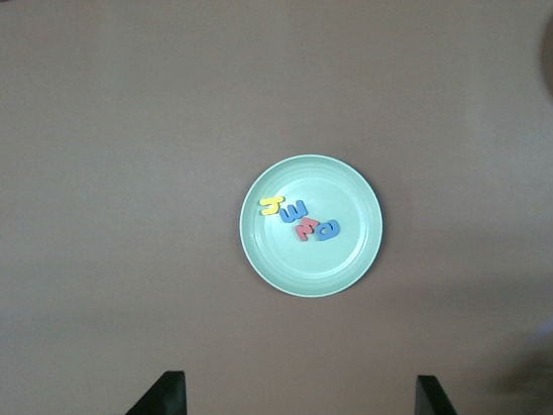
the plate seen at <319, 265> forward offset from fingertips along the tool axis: 409 millimeters
